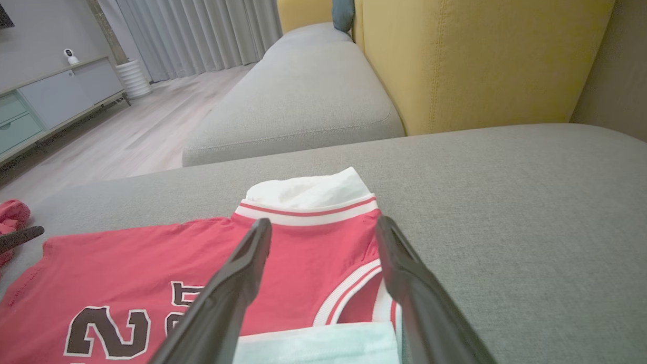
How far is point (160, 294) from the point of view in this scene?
22.6 centimetres

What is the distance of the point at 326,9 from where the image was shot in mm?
2419

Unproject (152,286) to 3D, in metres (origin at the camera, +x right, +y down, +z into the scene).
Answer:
(-0.163, 0.099, 0.234)

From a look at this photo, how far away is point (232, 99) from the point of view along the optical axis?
827 millimetres

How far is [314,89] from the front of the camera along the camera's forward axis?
756mm

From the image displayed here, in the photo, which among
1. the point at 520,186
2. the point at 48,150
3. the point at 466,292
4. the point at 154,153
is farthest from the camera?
the point at 48,150

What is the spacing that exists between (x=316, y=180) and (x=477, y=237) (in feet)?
0.54

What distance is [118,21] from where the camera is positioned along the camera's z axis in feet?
10.43

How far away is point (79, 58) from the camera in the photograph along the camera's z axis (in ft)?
8.54

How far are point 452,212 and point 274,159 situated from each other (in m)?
0.28

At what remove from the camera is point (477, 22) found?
42.9 centimetres

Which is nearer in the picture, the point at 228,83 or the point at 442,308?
the point at 442,308

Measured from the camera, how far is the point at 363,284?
19.0cm

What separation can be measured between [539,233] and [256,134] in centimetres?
55.3

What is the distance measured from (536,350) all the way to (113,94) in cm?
342.7

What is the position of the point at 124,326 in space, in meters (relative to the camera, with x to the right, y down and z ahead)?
(-0.172, 0.124, 0.206)

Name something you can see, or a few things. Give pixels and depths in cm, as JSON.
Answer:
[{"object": "yellow cushion", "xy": [482, 52], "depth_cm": 45.1}, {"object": "jersey", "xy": [140, 267], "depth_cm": 25.5}]

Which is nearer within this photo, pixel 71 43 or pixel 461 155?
pixel 461 155
